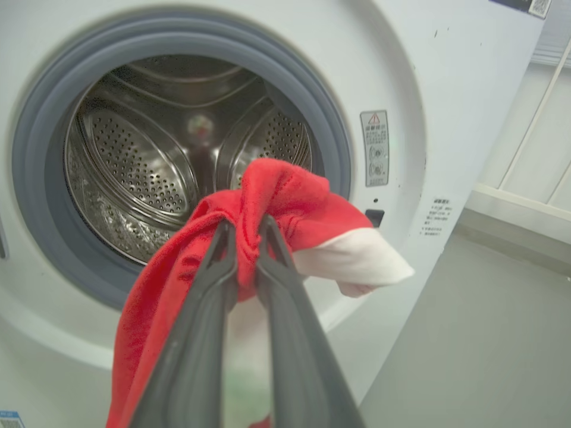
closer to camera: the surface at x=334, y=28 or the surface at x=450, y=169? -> surface at x=334, y=28
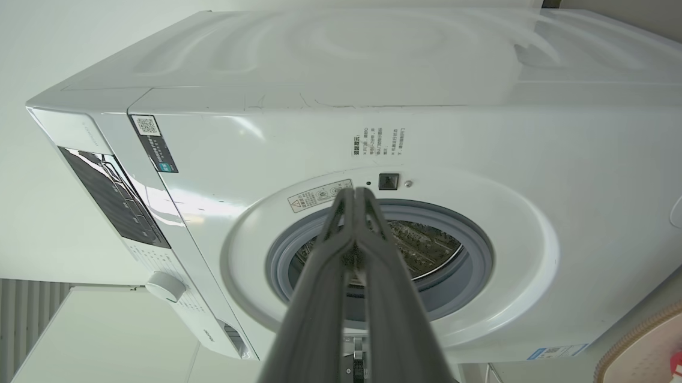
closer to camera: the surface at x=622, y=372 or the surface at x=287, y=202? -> surface at x=287, y=202
